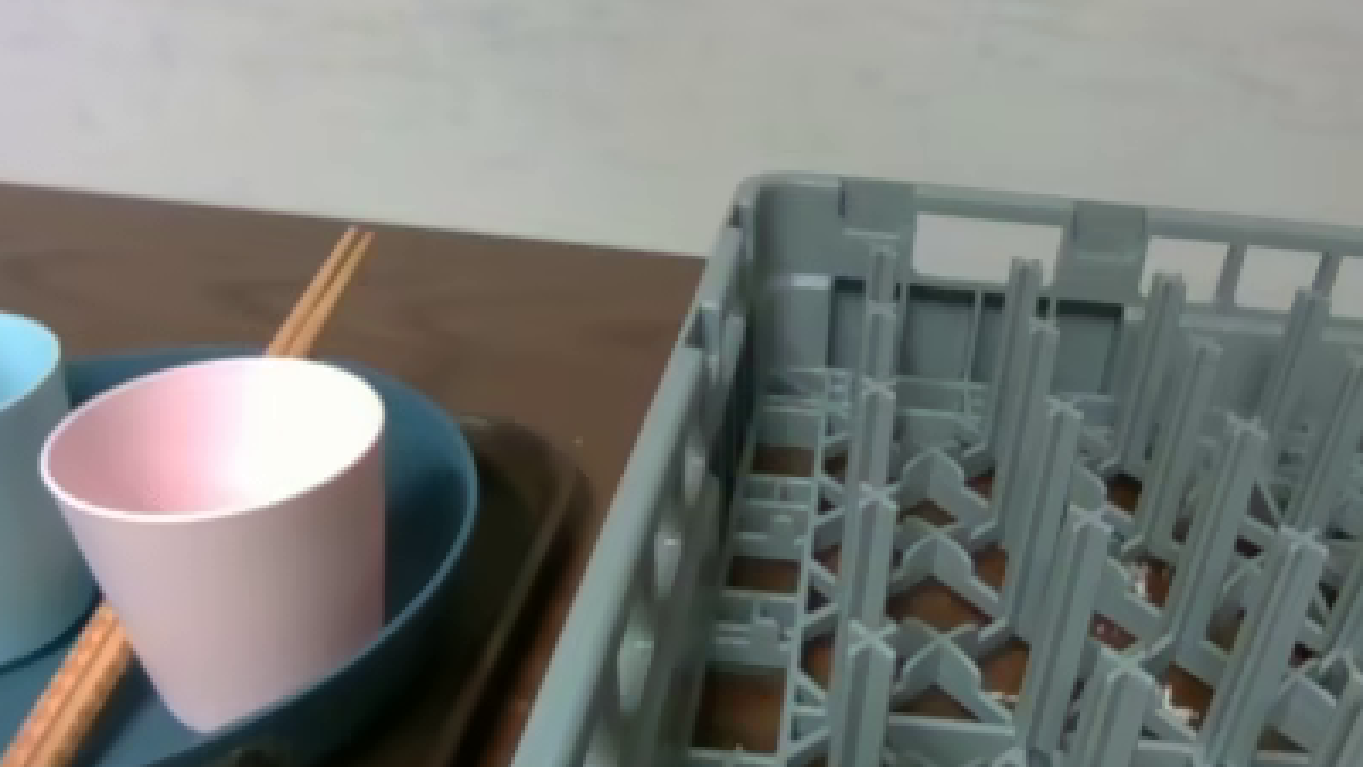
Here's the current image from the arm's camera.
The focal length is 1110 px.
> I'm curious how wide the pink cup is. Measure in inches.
3 inches
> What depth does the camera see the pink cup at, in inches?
12 inches
